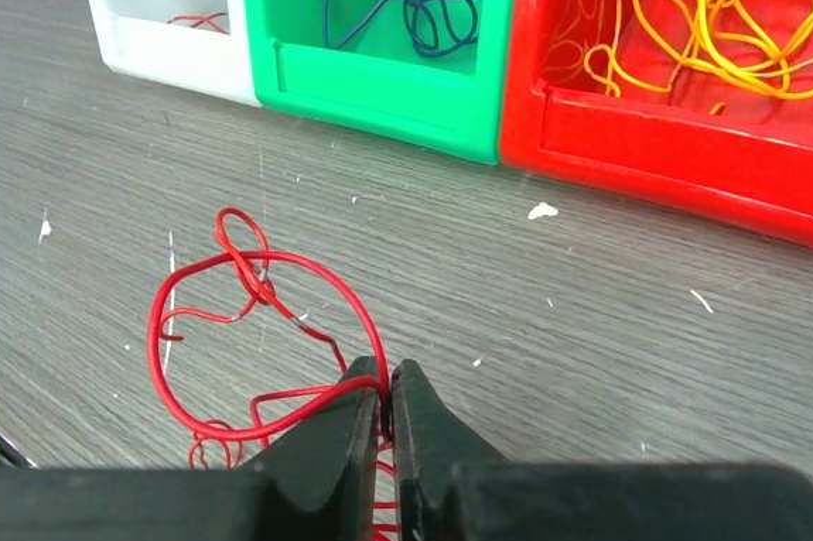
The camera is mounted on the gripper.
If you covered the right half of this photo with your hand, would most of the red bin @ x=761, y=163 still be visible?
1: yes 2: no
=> 2
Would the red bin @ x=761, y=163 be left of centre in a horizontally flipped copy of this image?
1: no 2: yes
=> 2
